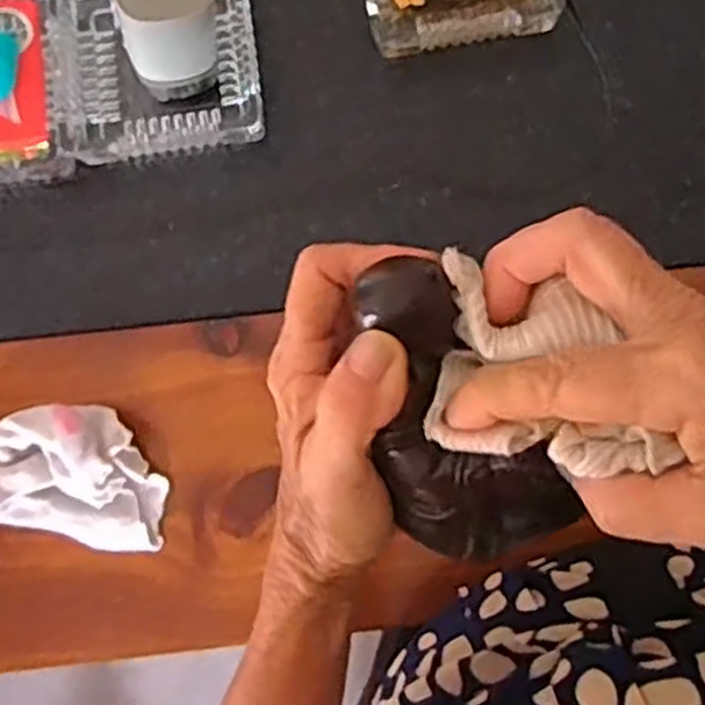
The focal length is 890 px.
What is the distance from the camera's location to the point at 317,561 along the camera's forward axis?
322 millimetres

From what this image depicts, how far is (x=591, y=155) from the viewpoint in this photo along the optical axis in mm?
539

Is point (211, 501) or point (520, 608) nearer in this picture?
point (520, 608)

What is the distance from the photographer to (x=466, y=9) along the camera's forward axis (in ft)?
1.797

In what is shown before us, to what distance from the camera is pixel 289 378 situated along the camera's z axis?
1.045 feet

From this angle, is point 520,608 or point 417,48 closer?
point 520,608

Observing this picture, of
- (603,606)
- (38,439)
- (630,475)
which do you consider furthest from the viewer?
(38,439)

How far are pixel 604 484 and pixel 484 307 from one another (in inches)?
2.57

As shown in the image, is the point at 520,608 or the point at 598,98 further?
the point at 598,98

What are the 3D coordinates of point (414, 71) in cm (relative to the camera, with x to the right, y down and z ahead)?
(4.0, -18.1, 55.4)

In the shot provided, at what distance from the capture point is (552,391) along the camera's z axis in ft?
0.837

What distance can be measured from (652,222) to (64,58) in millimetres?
379

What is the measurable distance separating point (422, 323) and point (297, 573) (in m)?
0.105

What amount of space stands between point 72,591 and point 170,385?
0.130 metres

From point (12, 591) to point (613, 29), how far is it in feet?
1.645

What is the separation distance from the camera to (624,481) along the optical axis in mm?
258

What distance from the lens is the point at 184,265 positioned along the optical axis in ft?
1.850

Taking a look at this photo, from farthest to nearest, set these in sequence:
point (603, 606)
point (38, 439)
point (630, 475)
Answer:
point (38, 439)
point (603, 606)
point (630, 475)

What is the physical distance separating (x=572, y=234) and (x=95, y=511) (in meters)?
0.368

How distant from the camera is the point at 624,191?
537 mm

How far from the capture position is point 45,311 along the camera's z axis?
0.581 metres

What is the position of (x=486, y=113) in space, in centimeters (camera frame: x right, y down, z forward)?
(8.4, -15.1, 54.1)

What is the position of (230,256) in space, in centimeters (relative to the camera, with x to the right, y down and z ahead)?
(-7.5, -6.1, 55.9)
